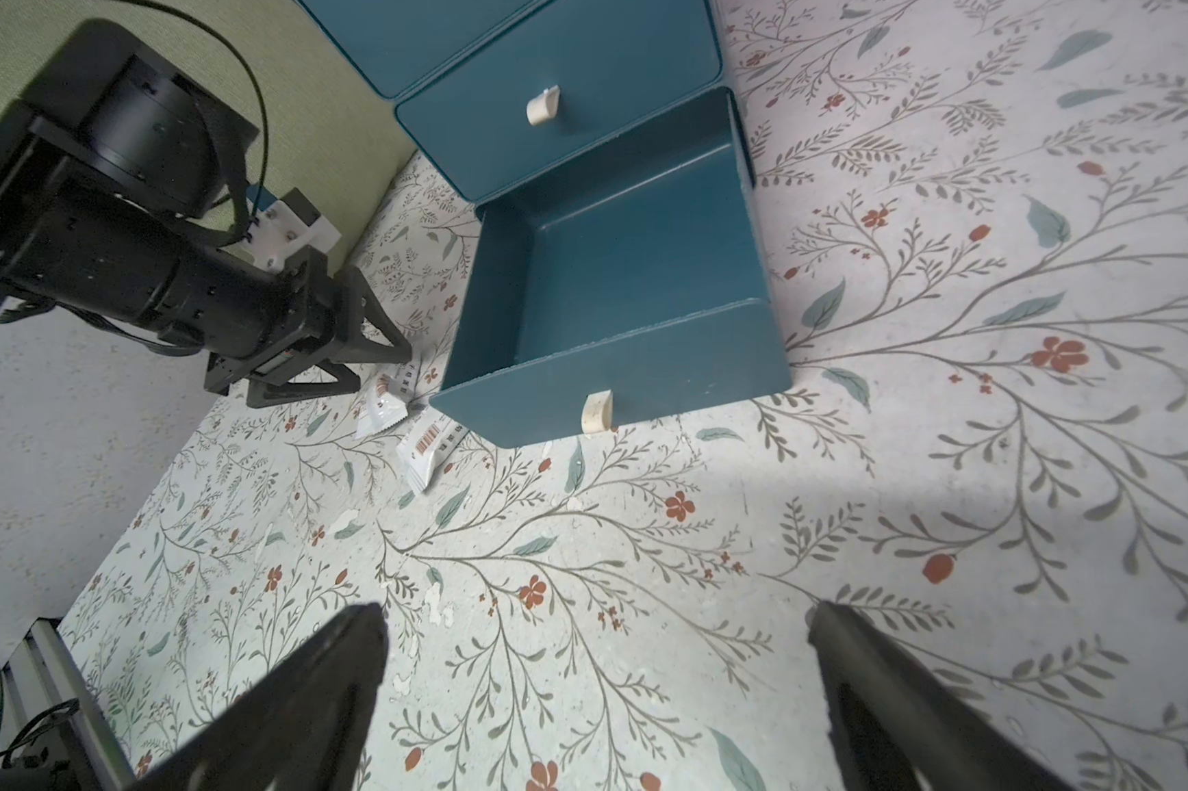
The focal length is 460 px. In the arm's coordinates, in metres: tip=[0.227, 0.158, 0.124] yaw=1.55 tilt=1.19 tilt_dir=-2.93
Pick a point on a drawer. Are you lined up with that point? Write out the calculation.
Drawer: pixel (618, 42)
Going straight down, the gripper lands at: (751, 692)
Gap right in the image ≈ 0.016 m (measured in the arm's xy plane; from this camera angle, the point appears left of the landing spot)
Gap up in the image ≈ 0.257 m
Image right, in the arm's axes = (cos(yaw), sin(yaw)) = (cos(1.55), sin(1.55)) = (0.021, 1.000)
Image up, in the arm's axes = (-sin(yaw), cos(yaw)) = (-1.000, 0.021)
Move = gap right * image right + gap up * image up = 0.016 * (0.021, 1.000) + 0.257 * (-1.000, 0.021) = (-0.257, 0.021) m
New position = tip + move = (0.227, 0.158) + (-0.257, 0.021) = (-0.030, 0.179) m
Length of the move = sqrt((-0.257)^2 + 0.021^2) = 0.258 m
Lined up (within 0.02 m)? 0.258 >= 0.02, so no
